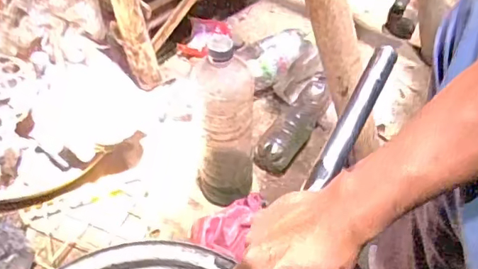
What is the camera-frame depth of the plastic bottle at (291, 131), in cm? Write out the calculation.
Opposite edges: (325, 79), (259, 169)
Physical size parallel to the image plane ≈ 20.2 cm
Size in pixels = √((325 - 259)² + (169 - 79)²) = 112 px
Focal length ≈ 510 px
Depth = focal length · physical size / size in pixels = 510 · 20.2 / 112 = 92.0 cm
